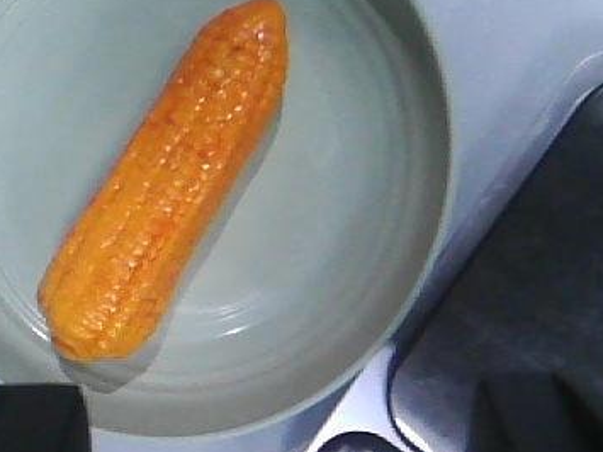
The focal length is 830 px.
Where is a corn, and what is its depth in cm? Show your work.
Location: (106, 293)
Opposite edges: (123, 153), (220, 206)
Size in the image = sqrt((220 - 123)**2 + (206 - 153)**2) = 111 px
Real size ~ 3.6 cm
Distance = focal length * real size / size in the image = 830 * 3.6 / 111 = 26.9 cm
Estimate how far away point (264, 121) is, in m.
0.280
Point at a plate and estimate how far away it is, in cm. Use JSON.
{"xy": [56, 33], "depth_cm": 30.9}
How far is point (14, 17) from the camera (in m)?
0.308
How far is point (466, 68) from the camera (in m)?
0.303
